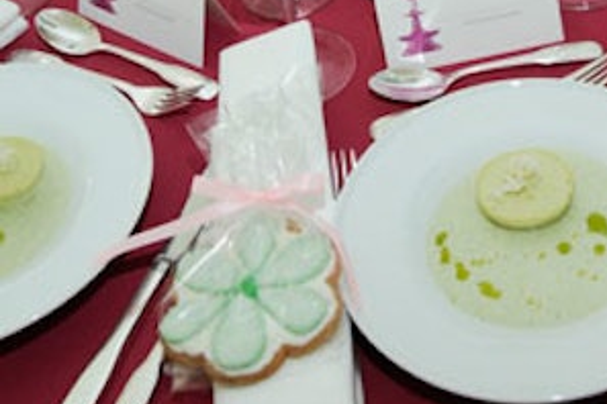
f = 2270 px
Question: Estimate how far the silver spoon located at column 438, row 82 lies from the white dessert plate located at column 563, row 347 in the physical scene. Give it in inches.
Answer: 10.1 in

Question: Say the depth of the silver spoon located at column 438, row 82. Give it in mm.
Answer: 1525 mm

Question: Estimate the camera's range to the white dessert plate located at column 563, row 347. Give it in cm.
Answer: 131.9 cm

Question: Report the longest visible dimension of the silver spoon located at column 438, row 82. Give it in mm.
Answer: 156 mm

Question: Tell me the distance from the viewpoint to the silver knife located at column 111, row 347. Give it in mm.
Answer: 1376 mm

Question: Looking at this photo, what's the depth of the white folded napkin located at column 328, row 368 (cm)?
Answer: 131.9 cm

